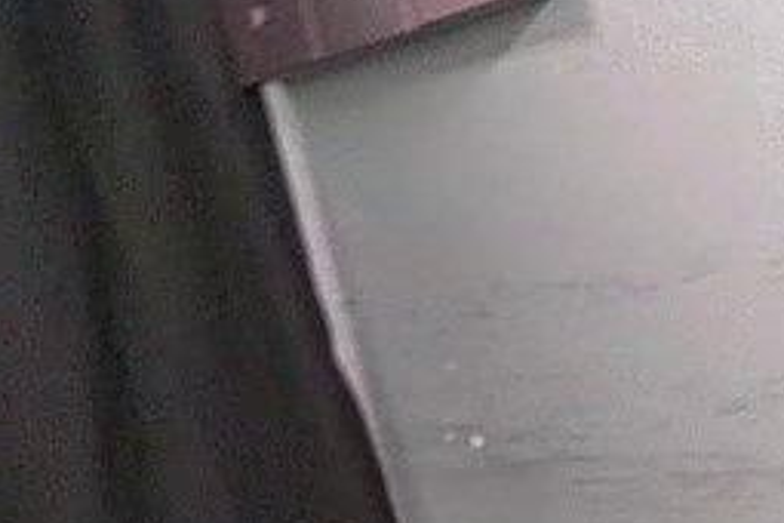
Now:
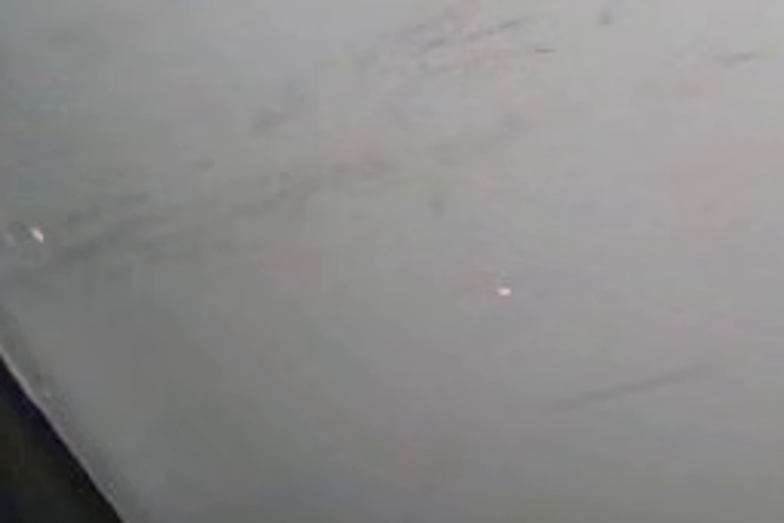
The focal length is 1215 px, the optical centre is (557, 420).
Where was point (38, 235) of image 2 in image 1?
[477, 442]
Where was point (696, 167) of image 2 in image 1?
out of view
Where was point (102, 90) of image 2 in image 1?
[587, 337]
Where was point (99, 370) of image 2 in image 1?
out of view
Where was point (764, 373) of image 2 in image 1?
out of view
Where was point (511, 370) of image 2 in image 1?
out of view
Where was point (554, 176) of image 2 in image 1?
out of view
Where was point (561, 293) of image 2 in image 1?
out of view
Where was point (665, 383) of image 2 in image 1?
out of view
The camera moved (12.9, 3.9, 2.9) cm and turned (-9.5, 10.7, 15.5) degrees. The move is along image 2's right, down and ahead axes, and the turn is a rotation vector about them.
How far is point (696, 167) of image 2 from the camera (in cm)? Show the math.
In image 1: out of view, so can't triangulate
Depth ≈ 71.0 cm
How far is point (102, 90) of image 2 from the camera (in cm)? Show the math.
In image 1: (587, 337)
Lens distortion: small
With the camera's turn undone = (587, 337) rotated by (9.5, -10.7, -15.5) degrees = (306, 156)
Parallax in x = 306 - 102 = 204 px
Pixels from centre = 306 - 557 = -251 px
Depth = (focal length × move right - pixels from centre × move ahead) / parallax = (1215 × 12.9 - (-251) × 2.9) / 204 = (15673.5 - (-727.9)) / 204 = 16401.4 / 204 = 80.4 cm
